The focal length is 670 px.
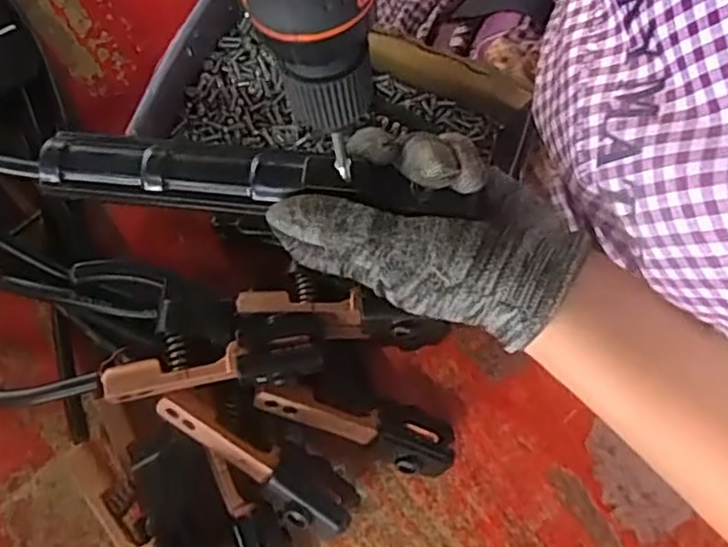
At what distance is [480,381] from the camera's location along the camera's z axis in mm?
398

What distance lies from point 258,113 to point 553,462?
254 millimetres

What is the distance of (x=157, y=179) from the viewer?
0.297 m

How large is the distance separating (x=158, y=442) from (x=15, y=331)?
107 mm

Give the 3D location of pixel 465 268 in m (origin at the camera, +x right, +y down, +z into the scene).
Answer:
(0.038, -0.004, 0.274)

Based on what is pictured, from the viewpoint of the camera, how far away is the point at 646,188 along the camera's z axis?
25.1 cm

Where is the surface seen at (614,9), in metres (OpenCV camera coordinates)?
(0.104, -0.112, 0.281)

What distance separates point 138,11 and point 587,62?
11.16 inches

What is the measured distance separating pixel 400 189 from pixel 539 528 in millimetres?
205

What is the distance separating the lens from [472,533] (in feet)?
1.262

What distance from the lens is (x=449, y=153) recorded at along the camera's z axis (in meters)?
0.278

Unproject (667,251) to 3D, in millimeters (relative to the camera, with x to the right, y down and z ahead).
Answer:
(107, -10, 256)

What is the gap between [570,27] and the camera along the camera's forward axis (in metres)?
0.306

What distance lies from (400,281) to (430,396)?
0.130 m

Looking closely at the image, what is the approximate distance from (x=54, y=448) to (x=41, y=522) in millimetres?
36

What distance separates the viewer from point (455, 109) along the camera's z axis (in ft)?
1.350

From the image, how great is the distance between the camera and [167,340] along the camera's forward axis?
0.326 metres

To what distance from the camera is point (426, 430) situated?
0.370m
